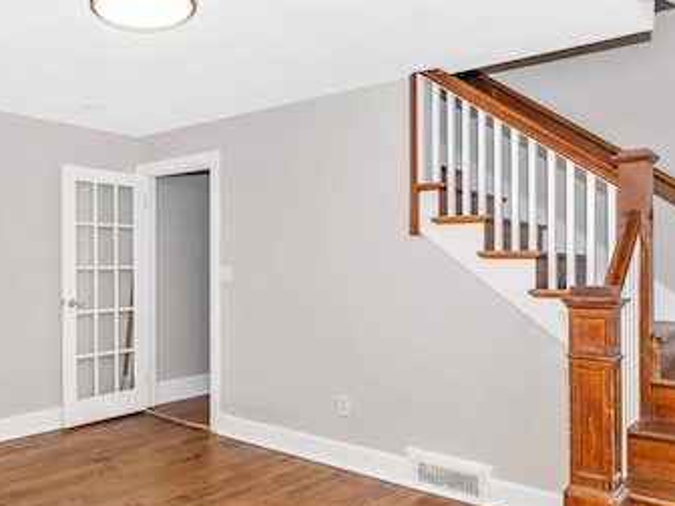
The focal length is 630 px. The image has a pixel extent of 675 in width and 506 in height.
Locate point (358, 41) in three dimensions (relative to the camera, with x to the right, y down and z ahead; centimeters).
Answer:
(8, -105, 325)

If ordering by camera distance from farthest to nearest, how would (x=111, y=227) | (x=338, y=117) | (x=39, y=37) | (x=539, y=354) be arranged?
(x=111, y=227)
(x=338, y=117)
(x=539, y=354)
(x=39, y=37)

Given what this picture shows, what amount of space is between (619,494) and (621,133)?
8.38 ft

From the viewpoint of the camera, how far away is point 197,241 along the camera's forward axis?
19.2 ft

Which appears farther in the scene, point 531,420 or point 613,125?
point 613,125

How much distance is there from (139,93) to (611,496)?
3.28 metres

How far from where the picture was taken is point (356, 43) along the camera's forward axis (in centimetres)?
328

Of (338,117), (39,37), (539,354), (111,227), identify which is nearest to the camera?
(39,37)

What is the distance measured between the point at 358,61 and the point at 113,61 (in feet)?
4.41

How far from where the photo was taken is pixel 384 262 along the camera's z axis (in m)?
3.95

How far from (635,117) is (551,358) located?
5.88 ft

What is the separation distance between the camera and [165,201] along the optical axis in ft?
18.1

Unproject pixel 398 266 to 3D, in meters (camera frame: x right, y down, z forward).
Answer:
(0.33, 0.08, 3.90)

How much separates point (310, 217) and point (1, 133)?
228 centimetres

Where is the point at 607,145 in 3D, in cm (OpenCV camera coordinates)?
(154, -63, 411)

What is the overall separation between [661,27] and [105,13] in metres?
3.37

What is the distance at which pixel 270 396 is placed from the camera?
4.41 meters

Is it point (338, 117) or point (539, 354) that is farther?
point (338, 117)

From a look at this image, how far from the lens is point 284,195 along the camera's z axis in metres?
4.38

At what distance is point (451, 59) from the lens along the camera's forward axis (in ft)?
11.9

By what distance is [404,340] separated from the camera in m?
3.87

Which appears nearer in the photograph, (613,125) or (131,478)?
(131,478)

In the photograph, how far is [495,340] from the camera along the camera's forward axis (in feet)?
11.7
